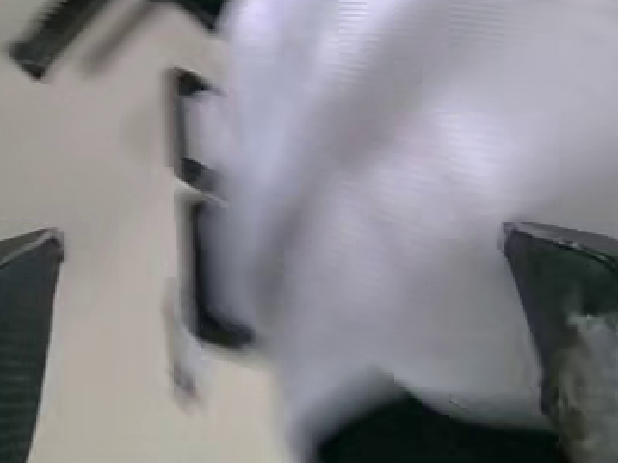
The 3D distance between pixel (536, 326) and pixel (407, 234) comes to 2.4 cm.
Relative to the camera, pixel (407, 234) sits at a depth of 11.1 cm.
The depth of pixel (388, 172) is 11.8 cm.
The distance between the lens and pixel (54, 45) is 19.2 cm.
